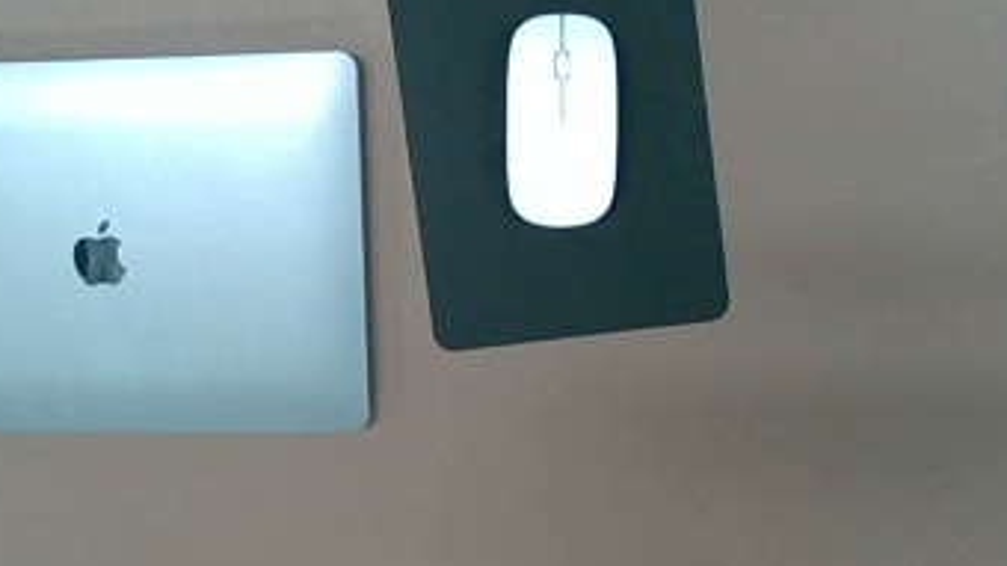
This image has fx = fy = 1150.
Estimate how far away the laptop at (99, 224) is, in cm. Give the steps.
Physical span ≈ 20.9 cm
Endpoints: (94, 62), (106, 429)
Span in pixels = √((106 - 94)² + (429 - 62)²) = 367 px
Depth = focal length · physical span / span in pixels = 1150 · 20.9 / 367 = 65.5 cm
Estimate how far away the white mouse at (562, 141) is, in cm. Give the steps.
Physical span ≈ 11.4 cm
Endpoints: (562, 13), (562, 226)
Span in pixels = 226 - 13 = 213 px
Depth = focal length · physical span / span in pixels = 1150 · 11.4 / 213 = 61.5 cm
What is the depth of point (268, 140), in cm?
63.3
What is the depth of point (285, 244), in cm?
63.8
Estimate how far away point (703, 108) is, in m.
0.621
